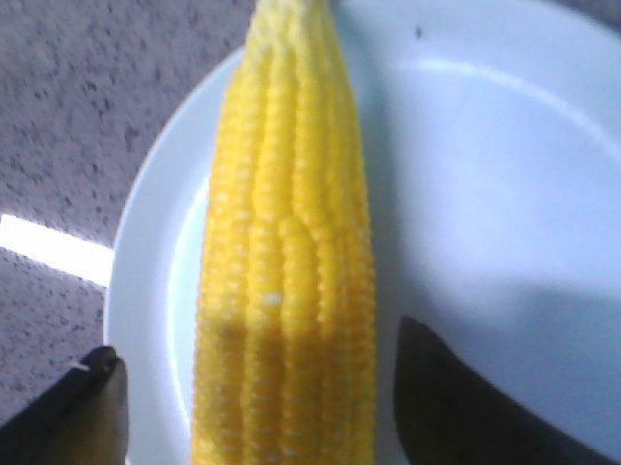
The arm's lateral step to align the jaws with the corn @ (285, 354) is 0.2 inches right.
The arm's lateral step to align the jaws with the plate @ (489, 90) is 2.4 inches right.
The gripper-frame vertical offset from the gripper line to the plate @ (489, 90) comes out to 2.0 inches up.
The corn @ (285, 354) lies at roughly 5.2 inches from the camera.
